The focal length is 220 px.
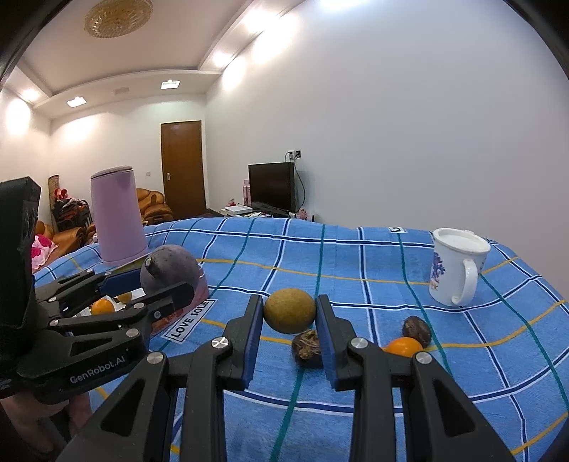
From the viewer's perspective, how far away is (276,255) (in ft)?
1.35

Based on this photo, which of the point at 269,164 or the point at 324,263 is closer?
the point at 324,263

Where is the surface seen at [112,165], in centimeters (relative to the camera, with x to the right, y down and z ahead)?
(-331.5, -150.8, 293.4)

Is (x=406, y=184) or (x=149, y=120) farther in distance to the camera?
(x=149, y=120)

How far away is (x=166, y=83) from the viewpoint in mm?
2695

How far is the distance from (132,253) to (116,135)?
169.18 inches

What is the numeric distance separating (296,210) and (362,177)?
72.7 centimetres

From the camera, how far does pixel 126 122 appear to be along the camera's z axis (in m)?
2.85

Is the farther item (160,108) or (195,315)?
(160,108)

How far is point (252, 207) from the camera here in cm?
242.2

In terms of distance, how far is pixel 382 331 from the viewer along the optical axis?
225 millimetres

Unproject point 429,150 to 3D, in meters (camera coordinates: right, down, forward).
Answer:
(0.794, -0.528, 0.952)

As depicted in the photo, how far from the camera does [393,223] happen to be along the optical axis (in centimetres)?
127.2

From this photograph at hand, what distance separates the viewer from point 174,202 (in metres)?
3.93

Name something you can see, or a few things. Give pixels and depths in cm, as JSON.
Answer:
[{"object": "blue checked cloth", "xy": [356, 256], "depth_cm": 37.9}, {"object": "dark brown fruit", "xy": [417, 331], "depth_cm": 18.8}, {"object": "yellow-brown round fruit", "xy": [289, 310], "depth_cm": 10.6}, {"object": "dark wrinkled fruit", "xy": [308, 348], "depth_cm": 18.4}, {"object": "white mug", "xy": [457, 270], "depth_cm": 22.8}, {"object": "tall lilac jug", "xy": [119, 220], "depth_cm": 38.9}]

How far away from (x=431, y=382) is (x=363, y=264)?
33.5 cm

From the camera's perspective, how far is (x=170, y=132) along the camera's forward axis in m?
3.47

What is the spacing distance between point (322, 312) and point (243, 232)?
0.38m
